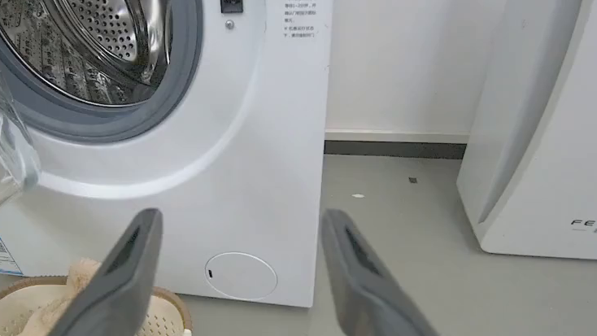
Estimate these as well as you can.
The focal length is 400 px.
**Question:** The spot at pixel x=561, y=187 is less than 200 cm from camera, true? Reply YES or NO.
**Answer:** YES

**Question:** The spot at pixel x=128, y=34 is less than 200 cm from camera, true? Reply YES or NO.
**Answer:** YES

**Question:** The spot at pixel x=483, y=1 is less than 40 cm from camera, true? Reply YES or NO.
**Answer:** NO

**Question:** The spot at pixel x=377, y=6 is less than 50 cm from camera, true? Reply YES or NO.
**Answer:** NO

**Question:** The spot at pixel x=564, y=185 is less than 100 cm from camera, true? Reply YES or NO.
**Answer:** YES

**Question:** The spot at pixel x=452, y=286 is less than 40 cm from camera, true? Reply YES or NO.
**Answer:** NO

